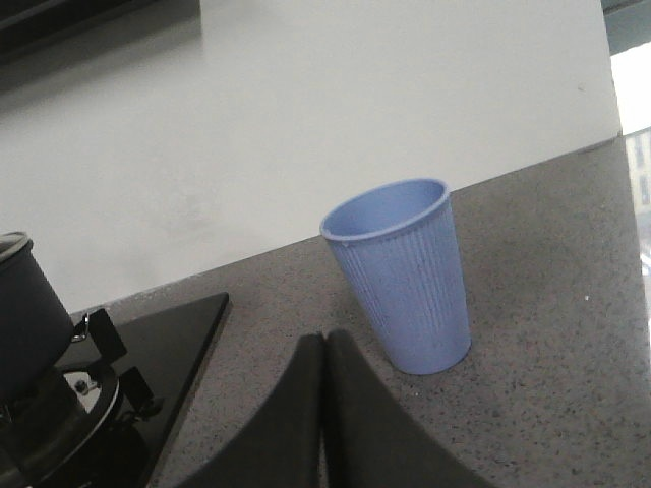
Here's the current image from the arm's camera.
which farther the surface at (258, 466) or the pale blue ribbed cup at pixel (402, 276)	pale blue ribbed cup at pixel (402, 276)
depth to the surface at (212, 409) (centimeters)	36.7
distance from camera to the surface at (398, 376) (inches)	12.8
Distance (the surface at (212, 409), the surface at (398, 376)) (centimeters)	14.0
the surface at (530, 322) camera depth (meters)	0.332
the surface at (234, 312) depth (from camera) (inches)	19.7
